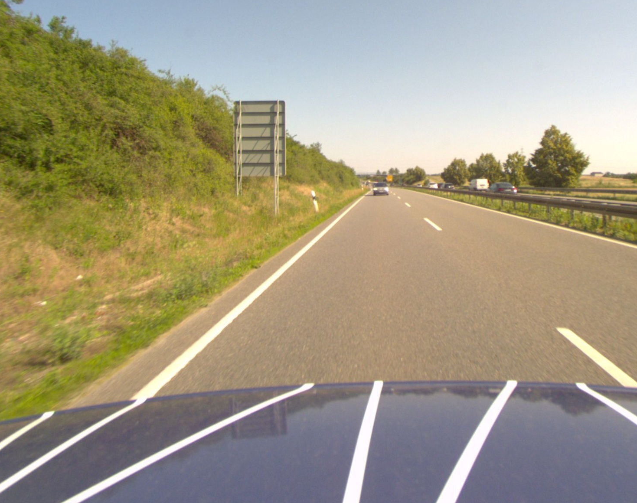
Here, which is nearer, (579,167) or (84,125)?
(84,125)

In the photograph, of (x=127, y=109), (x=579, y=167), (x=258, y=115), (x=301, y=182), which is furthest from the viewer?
(x=579, y=167)

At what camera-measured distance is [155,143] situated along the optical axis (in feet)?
39.7

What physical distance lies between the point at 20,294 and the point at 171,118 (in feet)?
32.1

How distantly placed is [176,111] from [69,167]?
271 inches

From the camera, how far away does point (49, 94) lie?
33.6ft

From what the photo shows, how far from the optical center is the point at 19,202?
8687 mm

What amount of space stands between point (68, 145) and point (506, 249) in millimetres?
10521

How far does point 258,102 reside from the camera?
1860 cm

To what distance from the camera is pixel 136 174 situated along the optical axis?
12299 mm

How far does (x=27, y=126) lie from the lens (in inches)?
353

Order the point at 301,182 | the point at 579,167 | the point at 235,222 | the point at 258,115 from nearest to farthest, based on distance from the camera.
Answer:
1. the point at 235,222
2. the point at 258,115
3. the point at 301,182
4. the point at 579,167

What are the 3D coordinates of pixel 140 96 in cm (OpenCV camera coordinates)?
(-510, -455, 1187)

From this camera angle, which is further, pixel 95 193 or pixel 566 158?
pixel 566 158

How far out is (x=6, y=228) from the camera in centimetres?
796

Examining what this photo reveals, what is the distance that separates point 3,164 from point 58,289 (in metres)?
3.88

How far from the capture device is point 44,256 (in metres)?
7.87

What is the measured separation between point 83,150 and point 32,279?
159 inches

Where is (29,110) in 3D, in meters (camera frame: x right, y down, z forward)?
(-5.63, -2.85, 8.45)

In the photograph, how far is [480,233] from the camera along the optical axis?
37.0 ft

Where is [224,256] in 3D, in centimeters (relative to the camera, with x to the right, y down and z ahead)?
(-195, 7, 916)

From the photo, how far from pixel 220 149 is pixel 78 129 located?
7428 millimetres

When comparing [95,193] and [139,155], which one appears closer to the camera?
[95,193]
